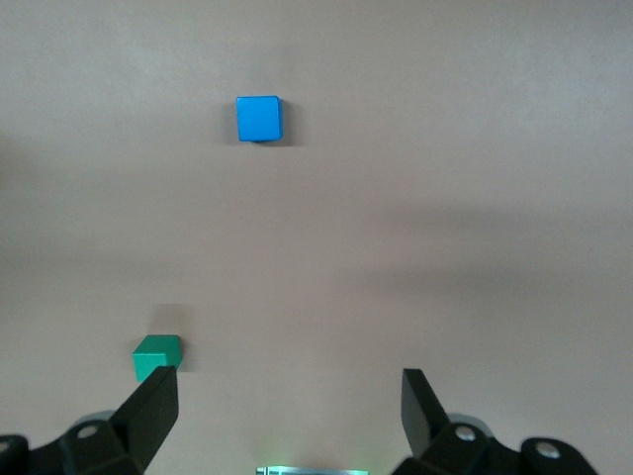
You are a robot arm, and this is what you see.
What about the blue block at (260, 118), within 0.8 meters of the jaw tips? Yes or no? Yes
